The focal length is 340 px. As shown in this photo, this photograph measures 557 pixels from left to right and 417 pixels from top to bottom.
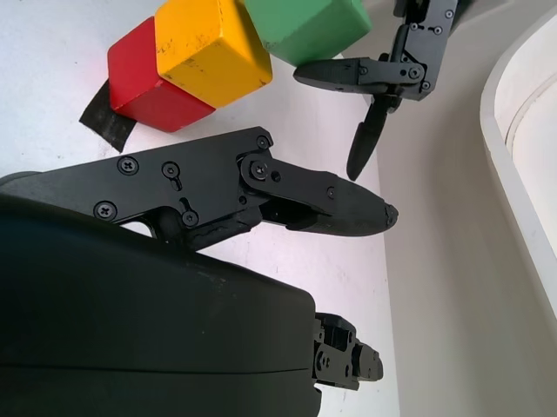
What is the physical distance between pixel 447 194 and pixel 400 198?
12.2 centimetres

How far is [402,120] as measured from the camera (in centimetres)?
112.1

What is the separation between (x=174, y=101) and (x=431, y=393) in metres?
0.720

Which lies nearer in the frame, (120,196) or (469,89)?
(120,196)

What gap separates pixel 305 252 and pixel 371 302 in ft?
0.666

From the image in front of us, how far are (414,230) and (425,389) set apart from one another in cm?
37.9

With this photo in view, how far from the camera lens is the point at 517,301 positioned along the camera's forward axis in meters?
0.683

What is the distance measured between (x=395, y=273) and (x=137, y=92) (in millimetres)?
775

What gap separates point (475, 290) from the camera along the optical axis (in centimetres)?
73.9

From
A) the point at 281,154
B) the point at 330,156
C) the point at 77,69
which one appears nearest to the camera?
the point at 77,69

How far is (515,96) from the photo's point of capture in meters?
0.913

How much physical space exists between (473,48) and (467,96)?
0.224 m

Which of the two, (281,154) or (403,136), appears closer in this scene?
(281,154)

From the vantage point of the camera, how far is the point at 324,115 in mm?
603

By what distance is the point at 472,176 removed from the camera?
2.981 feet

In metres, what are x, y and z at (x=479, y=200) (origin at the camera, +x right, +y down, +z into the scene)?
(0.490, -0.023, 0.862)

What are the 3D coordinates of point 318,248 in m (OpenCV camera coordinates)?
(0.042, 0.050, 0.433)

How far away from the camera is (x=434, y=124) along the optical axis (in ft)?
3.476

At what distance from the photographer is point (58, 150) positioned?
7.15 inches

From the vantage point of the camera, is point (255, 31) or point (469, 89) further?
point (469, 89)

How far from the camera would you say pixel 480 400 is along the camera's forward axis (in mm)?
621

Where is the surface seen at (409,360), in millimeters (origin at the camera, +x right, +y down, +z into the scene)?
(262, 322, 721)

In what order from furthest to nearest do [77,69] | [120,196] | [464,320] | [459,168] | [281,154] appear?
[459,168], [464,320], [281,154], [77,69], [120,196]
